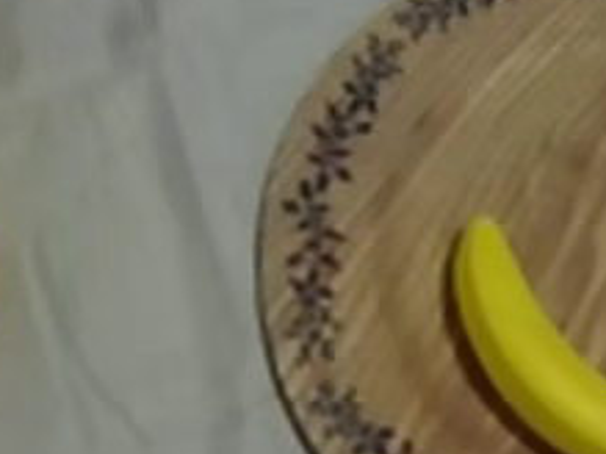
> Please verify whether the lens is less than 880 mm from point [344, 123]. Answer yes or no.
yes
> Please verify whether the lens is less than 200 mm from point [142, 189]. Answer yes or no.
no
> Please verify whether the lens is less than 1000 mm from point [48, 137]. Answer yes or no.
yes
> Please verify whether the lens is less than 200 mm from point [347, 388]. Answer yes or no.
no
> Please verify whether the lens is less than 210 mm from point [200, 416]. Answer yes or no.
no
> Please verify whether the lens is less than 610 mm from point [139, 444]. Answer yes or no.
yes
